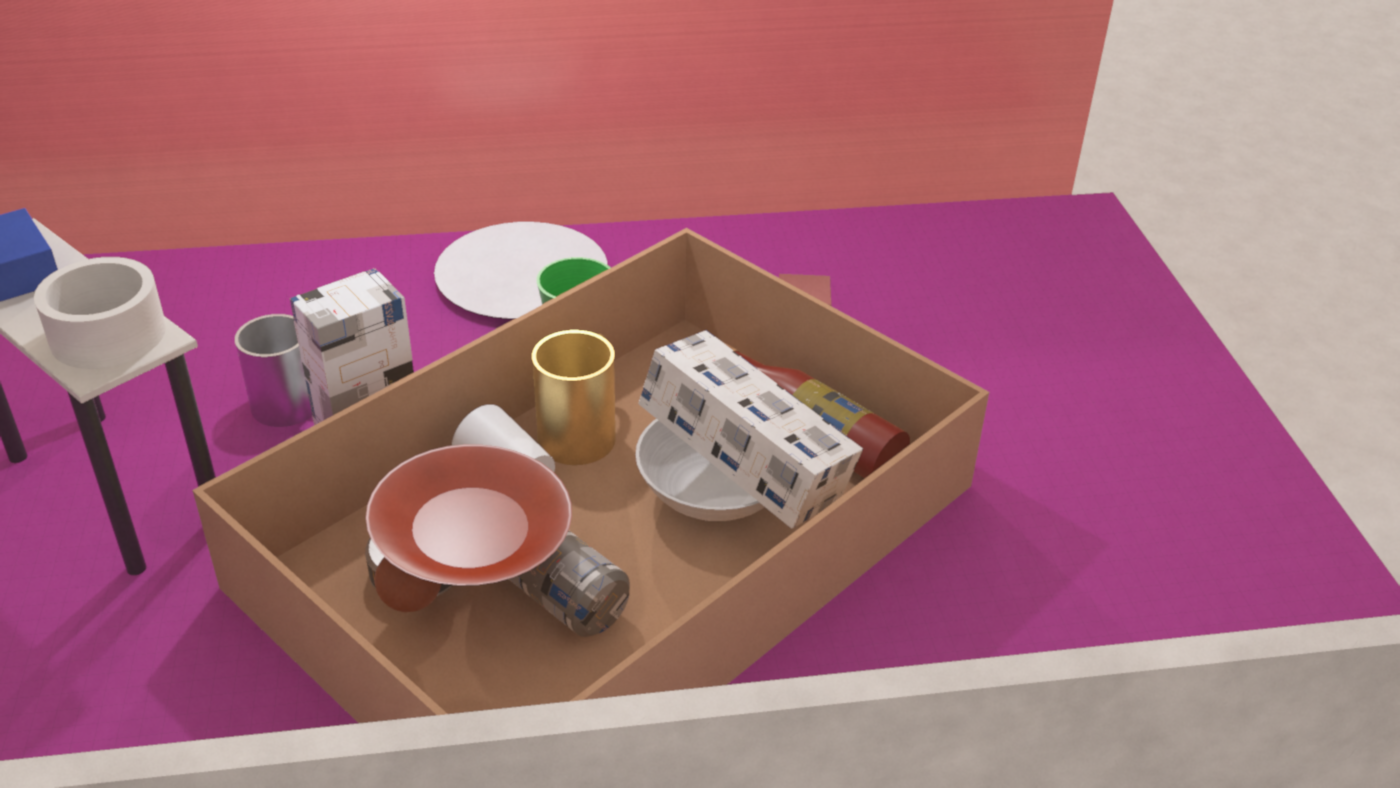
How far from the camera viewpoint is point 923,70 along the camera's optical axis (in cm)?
186.3

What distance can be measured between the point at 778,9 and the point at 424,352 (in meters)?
0.635

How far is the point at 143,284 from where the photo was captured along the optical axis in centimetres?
117.1

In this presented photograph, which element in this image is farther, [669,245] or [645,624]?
[669,245]

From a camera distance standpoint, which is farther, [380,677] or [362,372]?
[362,372]

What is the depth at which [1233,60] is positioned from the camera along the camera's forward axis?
431.2 cm

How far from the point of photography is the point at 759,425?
49.86 inches

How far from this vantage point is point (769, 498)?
4.181 ft

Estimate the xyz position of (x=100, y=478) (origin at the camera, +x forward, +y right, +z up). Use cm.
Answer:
(121.1, -51.4, -7.2)

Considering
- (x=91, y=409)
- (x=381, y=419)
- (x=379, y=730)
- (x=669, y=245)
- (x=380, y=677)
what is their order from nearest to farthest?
(x=379, y=730) → (x=380, y=677) → (x=91, y=409) → (x=381, y=419) → (x=669, y=245)

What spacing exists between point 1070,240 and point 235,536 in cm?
108.0

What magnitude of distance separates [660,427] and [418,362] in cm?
31.3

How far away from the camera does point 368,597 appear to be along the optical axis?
1268mm

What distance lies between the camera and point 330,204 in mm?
1856

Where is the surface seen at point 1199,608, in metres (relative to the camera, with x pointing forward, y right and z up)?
(1.285, 0.454, -0.195)

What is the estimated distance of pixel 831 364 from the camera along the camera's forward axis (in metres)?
1.464

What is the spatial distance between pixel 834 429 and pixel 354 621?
462 mm
